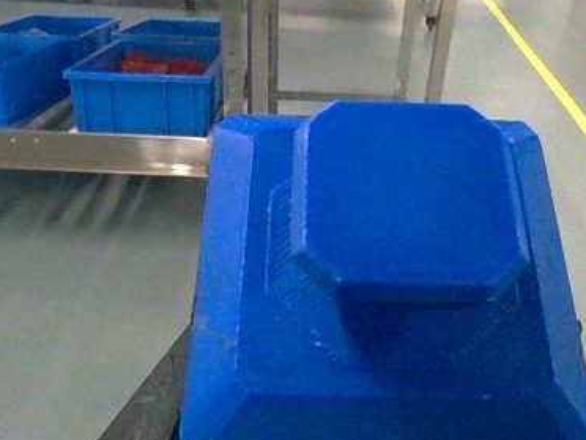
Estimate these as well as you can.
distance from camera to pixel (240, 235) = 7 centimeters
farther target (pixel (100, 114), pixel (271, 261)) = pixel (100, 114)
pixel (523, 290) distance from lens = 7 centimeters
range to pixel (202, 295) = 7 centimeters
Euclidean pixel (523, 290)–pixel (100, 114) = 163 centimeters
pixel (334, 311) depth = 7 centimeters
